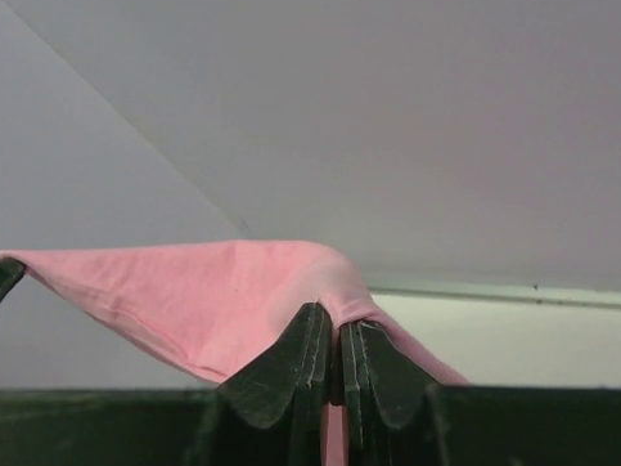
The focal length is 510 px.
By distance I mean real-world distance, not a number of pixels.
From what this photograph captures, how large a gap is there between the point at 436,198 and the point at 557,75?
0.26 m

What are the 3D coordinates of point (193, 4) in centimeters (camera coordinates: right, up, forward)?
(-13.9, 27.2, 60.5)

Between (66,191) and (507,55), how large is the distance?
27.02 inches

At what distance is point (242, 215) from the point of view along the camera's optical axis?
101.0 centimetres

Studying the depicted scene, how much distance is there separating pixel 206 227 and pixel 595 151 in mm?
709

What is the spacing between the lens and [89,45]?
76.9 cm

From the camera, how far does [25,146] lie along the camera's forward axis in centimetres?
78.6

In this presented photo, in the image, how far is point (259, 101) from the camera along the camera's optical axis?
697mm

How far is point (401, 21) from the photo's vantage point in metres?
0.49

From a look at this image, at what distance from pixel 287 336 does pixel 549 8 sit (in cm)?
43.2

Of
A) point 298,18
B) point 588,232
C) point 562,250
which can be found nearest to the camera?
point 298,18

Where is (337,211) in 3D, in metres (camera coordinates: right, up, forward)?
(0.046, 0.035, 0.839)

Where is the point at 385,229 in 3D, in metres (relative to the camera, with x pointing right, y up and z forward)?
(0.122, 0.005, 0.818)

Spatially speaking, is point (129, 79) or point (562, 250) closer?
point (562, 250)

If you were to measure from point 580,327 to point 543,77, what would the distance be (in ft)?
1.19

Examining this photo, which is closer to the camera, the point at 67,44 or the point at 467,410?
the point at 467,410

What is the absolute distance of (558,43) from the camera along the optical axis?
1.438 feet

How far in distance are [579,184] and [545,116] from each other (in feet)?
0.34

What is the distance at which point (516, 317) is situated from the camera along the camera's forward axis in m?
0.73

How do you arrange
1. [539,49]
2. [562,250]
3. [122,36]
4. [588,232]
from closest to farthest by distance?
[539,49]
[588,232]
[562,250]
[122,36]

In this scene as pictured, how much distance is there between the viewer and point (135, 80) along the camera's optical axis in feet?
2.60

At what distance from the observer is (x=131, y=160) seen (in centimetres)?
90.3

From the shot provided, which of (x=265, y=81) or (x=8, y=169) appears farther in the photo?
(x=8, y=169)
